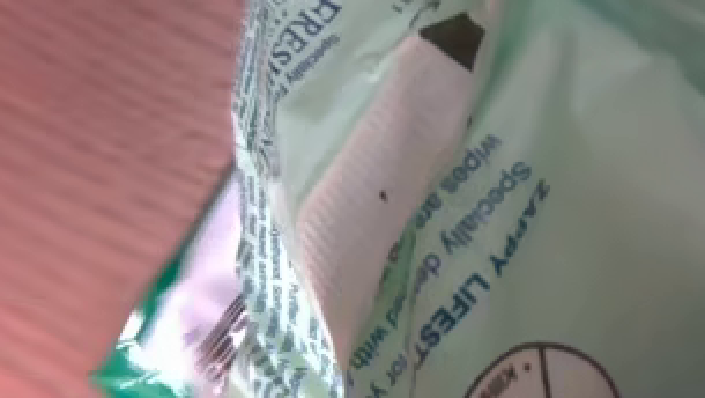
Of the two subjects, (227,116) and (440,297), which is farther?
(227,116)

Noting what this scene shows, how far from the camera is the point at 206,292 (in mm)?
141

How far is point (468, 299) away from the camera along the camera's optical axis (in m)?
0.075

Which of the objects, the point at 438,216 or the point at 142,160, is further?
the point at 142,160

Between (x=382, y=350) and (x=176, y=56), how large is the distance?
0.205 feet

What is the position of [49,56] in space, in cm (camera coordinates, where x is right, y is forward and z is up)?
(-4.6, 13.0, 2.2)

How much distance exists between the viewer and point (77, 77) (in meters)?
0.130

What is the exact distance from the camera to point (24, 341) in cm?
16.4

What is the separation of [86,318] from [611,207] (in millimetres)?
115

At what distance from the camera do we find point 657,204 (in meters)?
0.070

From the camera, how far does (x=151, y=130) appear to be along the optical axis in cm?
13.0

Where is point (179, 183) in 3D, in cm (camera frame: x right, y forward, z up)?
(-2.8, 13.3, 0.2)

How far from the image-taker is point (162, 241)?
140 mm

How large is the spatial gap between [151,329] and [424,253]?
0.087 meters

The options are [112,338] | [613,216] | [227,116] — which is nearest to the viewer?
[613,216]

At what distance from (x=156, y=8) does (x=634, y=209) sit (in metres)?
0.079

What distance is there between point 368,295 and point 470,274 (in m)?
0.013

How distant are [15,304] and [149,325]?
0.095 ft

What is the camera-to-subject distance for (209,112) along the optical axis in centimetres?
12.5

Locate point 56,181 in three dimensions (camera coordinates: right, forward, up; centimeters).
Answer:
(-5.0, 14.2, 0.2)

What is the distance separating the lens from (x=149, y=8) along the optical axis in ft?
0.394

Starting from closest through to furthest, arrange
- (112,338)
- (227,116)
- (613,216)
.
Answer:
(613,216) < (227,116) < (112,338)

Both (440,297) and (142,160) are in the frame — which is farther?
(142,160)
